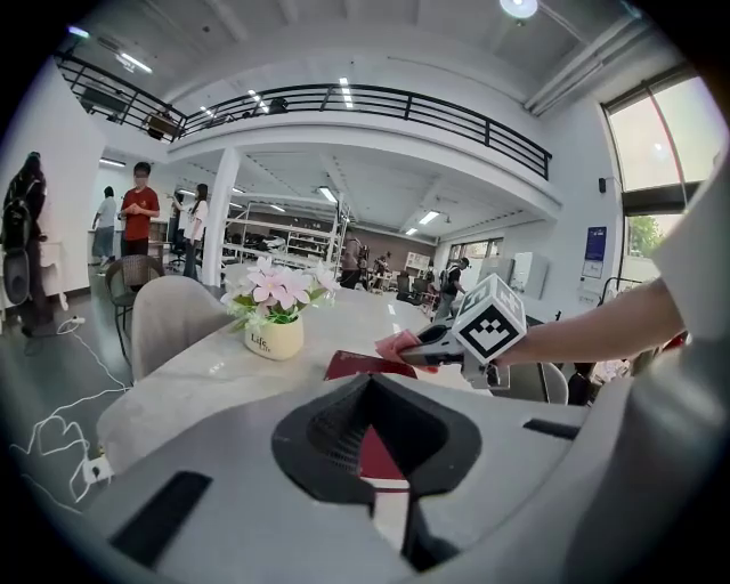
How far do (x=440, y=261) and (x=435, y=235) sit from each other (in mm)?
971

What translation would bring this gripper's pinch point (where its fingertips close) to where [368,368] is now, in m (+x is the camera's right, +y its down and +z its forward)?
(-0.002, 0.088, 0.181)

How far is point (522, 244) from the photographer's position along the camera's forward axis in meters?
2.614

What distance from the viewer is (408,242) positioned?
4648 millimetres

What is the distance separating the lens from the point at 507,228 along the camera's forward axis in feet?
10.202

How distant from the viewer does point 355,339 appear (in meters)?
0.484

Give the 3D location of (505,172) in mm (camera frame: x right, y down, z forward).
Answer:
(2013, -1685, 1776)

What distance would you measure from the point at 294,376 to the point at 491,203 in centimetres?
411.0

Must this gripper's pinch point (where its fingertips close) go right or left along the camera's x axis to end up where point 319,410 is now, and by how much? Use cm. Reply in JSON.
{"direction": "left", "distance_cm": 2.7}

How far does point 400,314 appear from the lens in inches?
33.38

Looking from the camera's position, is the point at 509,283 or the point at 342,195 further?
the point at 509,283

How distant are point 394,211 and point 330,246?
3.181 meters

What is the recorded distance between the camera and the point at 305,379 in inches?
11.21

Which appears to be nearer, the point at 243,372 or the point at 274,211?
the point at 243,372

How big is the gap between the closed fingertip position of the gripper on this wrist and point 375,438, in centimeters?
12.8

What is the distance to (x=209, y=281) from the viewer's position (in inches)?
91.45

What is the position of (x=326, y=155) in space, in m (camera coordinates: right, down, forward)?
(-0.663, -2.297, 2.471)

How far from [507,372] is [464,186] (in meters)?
3.466

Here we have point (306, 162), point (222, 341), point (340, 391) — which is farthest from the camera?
point (306, 162)

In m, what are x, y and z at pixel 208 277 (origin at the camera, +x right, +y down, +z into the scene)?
(-2.649, -0.204, 2.303)

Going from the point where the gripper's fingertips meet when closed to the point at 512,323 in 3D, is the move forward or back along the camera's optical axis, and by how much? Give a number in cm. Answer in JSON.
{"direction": "forward", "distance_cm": 4.4}

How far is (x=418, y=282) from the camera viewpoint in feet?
14.291

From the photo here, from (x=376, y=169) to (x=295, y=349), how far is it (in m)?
3.480

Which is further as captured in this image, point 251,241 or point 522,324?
point 251,241

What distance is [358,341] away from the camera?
1.563 ft

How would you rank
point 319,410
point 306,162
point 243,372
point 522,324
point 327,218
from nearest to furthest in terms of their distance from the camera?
point 319,410
point 522,324
point 243,372
point 306,162
point 327,218

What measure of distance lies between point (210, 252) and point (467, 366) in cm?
343.1
